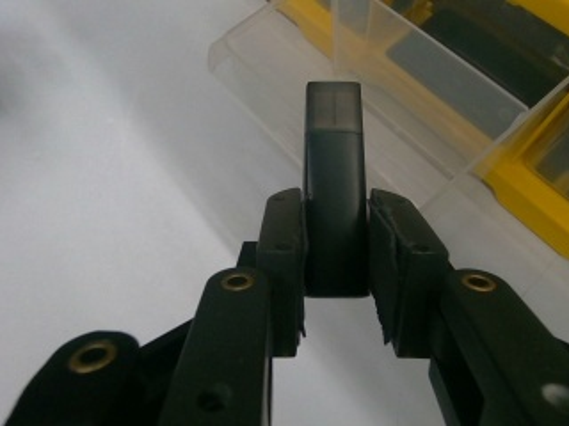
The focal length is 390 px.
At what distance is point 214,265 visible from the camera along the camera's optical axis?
240mm

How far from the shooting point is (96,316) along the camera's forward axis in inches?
9.24

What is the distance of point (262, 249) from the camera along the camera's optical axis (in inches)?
2.98

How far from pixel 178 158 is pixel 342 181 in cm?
19.8

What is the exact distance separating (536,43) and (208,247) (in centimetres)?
24.0

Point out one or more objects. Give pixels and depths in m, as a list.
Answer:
- dark block [335, 178]: 0.096 m

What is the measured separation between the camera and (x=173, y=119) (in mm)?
284

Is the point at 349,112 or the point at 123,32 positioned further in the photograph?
the point at 123,32

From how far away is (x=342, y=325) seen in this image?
0.218 metres

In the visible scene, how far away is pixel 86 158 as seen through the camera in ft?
0.914

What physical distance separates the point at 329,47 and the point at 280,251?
245 mm

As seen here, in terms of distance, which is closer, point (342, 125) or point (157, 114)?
point (342, 125)

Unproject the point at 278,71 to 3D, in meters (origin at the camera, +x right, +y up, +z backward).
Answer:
(-0.004, 0.107, -0.291)

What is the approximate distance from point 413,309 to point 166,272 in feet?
0.633

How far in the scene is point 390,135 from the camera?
25.4 cm

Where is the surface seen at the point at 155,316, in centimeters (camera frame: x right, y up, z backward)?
(-7.5, -6.1, -23.1)

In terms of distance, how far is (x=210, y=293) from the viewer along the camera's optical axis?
6.9 cm

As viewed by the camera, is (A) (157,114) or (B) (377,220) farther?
(A) (157,114)
